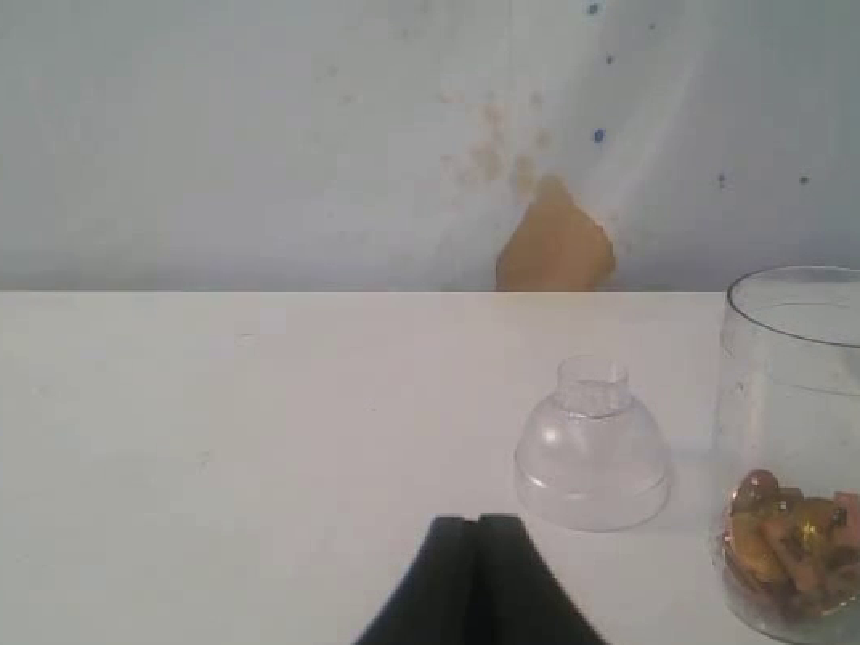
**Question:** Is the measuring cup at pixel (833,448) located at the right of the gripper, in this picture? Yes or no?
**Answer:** yes

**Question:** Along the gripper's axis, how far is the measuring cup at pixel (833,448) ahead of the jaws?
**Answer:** 12.2 centimeters

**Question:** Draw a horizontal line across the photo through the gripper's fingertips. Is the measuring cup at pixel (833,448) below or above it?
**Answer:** above

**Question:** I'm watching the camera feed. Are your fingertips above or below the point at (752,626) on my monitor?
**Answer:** above

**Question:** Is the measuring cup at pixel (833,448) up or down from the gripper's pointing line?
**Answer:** down

